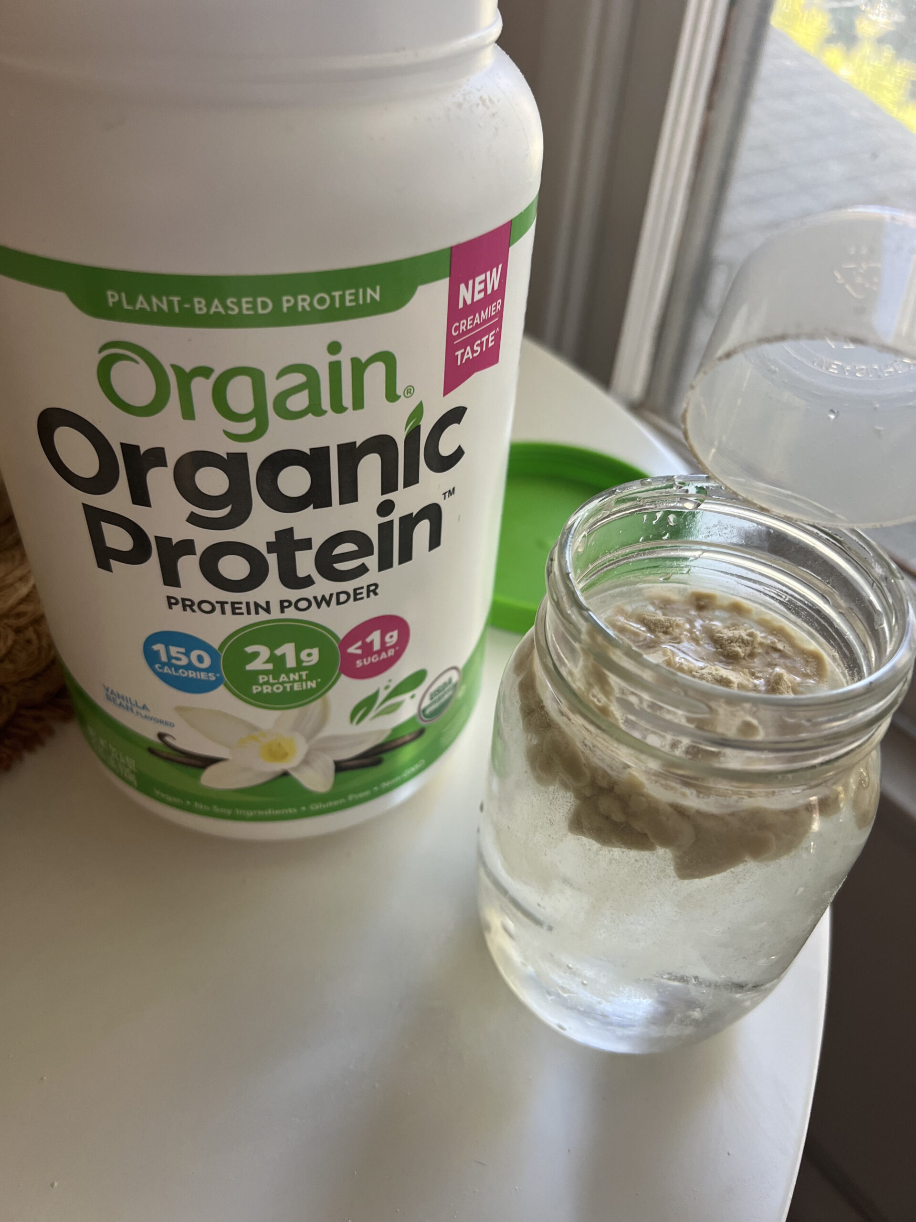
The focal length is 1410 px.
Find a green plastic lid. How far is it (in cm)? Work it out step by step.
Position in the image: (541, 517)
Endpoints: (495, 625), (575, 446)
Apparent size = sqrt((575 - 495)^2 + (625 - 446)^2) = 196 px
Actual size: about 6.5 cm
Distance from the camera = focal length * actual size / apparent size = 1410 * 6.5 / 196 = 46.8 cm
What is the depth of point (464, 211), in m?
0.248
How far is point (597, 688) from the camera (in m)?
0.270
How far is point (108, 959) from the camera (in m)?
0.314
